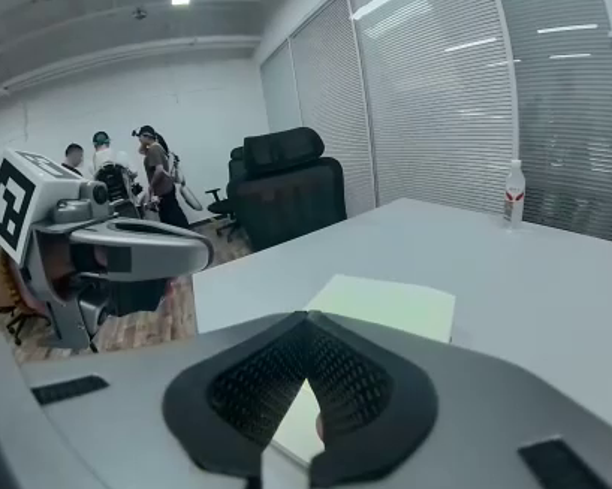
> Distance from camera to the bottle at <513, 193> minus distance to the folder at <392, 308>: what is it?
(A) 140 mm
(B) 78 mm
A
> depth check: the spot at pixel <320, 111> beyond the spot at pixel <138, 331>?
(A) Yes
(B) No
A
> Distance from the folder at <392, 308> to the spot at pixel <484, 63>?
(A) 401 mm
(B) 728 mm
(C) 1323 mm
C
